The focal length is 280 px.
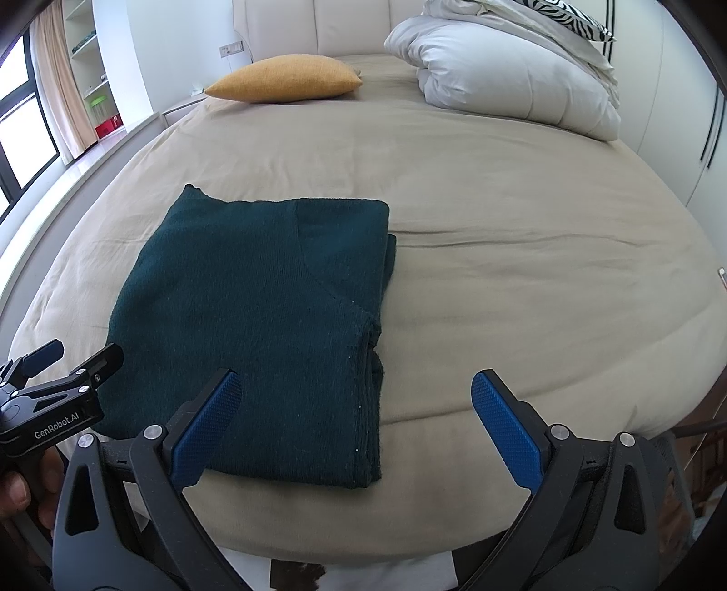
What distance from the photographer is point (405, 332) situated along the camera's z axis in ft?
0.642

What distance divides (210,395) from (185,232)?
0.630 ft

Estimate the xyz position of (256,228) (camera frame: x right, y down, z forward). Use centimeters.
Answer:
(-8.5, -5.4, 22.6)

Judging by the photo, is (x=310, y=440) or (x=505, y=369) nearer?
(x=310, y=440)

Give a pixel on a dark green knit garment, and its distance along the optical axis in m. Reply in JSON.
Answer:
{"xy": [259, 309], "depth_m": 0.178}

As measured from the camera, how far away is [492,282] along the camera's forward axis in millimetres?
219

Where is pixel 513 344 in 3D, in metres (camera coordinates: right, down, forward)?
(0.118, 0.039, 0.184)

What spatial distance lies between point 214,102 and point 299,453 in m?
1.080

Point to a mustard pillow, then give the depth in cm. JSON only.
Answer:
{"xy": [284, 77], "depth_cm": 50.8}

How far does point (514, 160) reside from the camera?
358mm

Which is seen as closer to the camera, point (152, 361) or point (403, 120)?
point (152, 361)

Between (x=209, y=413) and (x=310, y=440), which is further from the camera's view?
(x=310, y=440)

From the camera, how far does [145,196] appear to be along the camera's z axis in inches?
13.82

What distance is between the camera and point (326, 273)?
0.191 meters

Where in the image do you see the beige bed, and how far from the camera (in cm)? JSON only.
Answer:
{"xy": [523, 282], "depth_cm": 21.8}

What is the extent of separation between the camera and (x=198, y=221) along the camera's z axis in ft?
0.754

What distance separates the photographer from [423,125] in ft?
1.405

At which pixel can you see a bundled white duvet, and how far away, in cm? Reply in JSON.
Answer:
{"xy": [505, 81], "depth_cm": 38.7}

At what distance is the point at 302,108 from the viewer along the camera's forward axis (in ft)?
1.713

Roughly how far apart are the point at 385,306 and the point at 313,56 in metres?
0.733

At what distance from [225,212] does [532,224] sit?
1.071 ft
